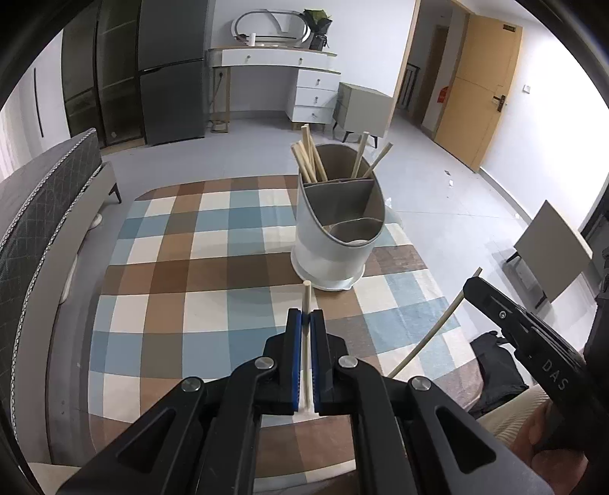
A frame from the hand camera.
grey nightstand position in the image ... 362,106
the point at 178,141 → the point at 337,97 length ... 1.301m.
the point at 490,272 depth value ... 0.962m.
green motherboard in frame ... Nope.
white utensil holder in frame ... Yep.
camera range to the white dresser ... 1.522m.
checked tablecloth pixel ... 182,289
